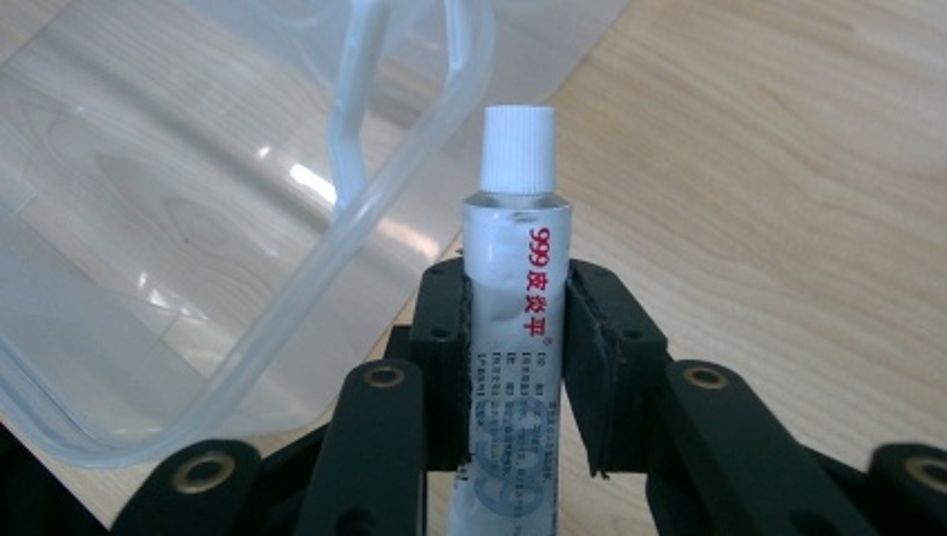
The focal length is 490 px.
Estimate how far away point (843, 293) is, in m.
0.22
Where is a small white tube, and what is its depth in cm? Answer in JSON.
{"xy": [517, 217], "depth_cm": 8.7}
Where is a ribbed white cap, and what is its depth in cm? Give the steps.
Position in the image: (517, 173)
Endpoints: (518, 106), (518, 193)
Size in the image = 193 - 106 = 87 px
Physical size ≈ 1.6 cm
Depth = focal length × physical size / size in the image = 490 × 1.6 / 87 = 9.0 cm
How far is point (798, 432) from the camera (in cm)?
20.5
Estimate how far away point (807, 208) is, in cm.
23.4
